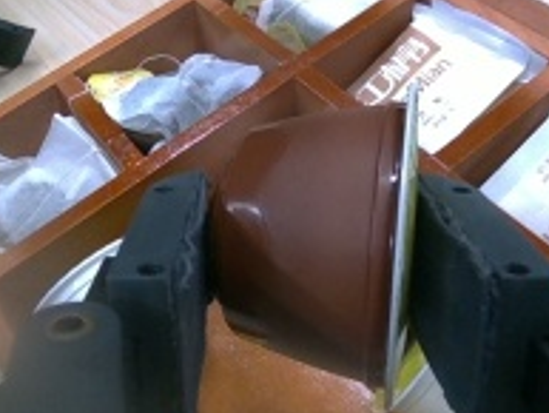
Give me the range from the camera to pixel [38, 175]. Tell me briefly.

About 22.2 centimetres from the camera.

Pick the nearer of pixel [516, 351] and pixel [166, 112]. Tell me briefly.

Pixel [516, 351], I think.

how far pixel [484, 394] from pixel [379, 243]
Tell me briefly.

roughly 2.3 centimetres

